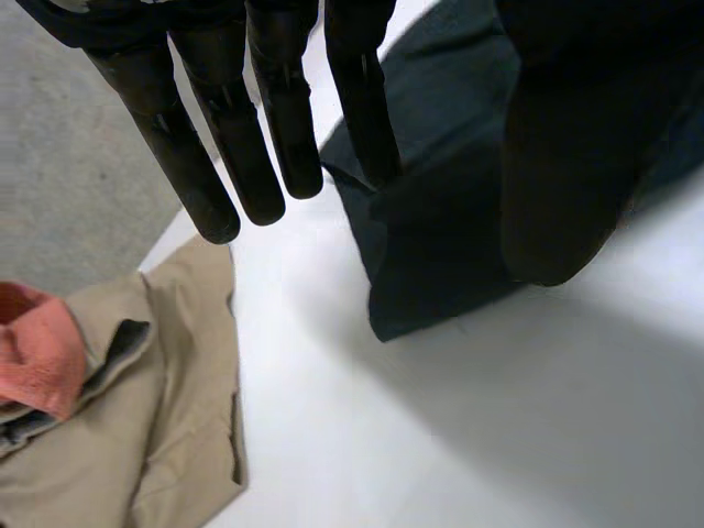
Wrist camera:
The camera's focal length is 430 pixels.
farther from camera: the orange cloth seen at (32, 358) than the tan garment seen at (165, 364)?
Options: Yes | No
No
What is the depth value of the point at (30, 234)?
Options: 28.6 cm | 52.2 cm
52.2 cm
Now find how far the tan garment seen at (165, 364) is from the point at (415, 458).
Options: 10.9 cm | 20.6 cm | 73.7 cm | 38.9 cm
20.6 cm
